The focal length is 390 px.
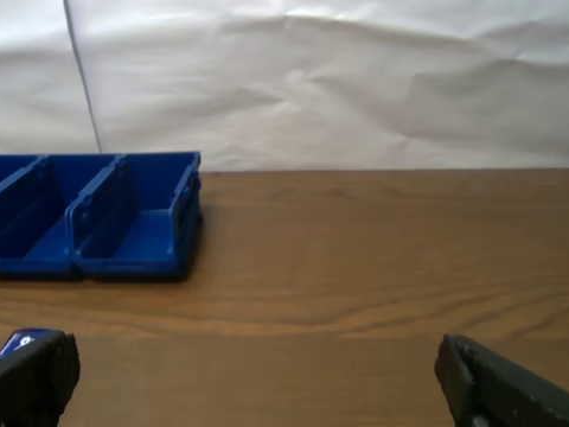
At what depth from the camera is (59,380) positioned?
0.084 m

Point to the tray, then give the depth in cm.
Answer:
(50,216), 45.5 cm

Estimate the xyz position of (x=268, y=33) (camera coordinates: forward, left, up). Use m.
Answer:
(0.503, 0.021, 0.233)

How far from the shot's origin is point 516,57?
21.11 inches

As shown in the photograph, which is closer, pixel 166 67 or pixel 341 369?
pixel 341 369

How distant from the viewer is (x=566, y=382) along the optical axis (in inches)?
11.49

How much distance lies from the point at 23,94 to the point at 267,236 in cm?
41.5

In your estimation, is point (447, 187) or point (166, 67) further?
point (447, 187)

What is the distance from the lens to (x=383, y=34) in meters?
0.510

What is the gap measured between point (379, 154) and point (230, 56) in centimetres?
25.9

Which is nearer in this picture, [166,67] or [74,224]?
[74,224]

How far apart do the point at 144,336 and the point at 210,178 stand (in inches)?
12.51

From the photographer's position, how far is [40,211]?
1.435 ft

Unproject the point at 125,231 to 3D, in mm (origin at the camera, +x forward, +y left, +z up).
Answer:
(443, 187, -21)

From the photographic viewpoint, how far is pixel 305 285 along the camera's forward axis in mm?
379

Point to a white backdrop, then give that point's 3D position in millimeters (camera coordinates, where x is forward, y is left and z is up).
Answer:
[359, 82], at (538, -102, 179)

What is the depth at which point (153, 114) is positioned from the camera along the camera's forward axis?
1.815 ft

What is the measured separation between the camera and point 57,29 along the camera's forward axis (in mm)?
491

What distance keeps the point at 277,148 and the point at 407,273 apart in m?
0.279
